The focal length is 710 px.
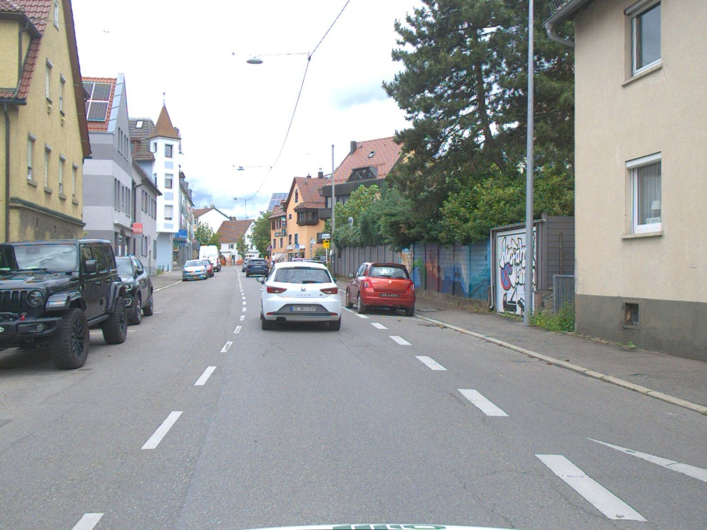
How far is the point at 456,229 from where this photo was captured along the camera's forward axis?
22139 millimetres

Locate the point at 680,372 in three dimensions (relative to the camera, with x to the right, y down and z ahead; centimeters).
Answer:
(478, 150, 1044)

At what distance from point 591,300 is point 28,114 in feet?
59.0

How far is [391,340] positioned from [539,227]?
608cm

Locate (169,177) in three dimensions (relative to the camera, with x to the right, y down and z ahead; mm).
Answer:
(-19033, -8615, 73686)

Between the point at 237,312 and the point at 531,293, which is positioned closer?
the point at 531,293

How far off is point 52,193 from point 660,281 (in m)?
21.0

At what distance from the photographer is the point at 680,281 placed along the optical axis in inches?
482

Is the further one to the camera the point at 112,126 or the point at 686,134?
the point at 112,126

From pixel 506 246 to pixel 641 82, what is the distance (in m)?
7.60

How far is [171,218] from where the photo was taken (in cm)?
7378

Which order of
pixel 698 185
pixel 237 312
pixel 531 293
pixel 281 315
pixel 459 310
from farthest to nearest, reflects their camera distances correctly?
pixel 459 310, pixel 237 312, pixel 531 293, pixel 281 315, pixel 698 185

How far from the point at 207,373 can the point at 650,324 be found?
8293 millimetres

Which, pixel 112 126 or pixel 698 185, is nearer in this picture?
pixel 698 185

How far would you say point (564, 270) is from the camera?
18023 millimetres

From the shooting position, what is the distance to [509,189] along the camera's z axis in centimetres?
2111

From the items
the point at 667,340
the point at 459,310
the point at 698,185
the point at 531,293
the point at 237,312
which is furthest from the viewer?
the point at 459,310

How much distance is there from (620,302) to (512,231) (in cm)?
620

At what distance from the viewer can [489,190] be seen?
22162 millimetres

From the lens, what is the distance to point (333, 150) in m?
52.4

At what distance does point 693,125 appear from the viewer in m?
11.9

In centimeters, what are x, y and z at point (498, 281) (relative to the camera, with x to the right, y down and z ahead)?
(423, 46, 2086)

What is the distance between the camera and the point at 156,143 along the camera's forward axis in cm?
7326
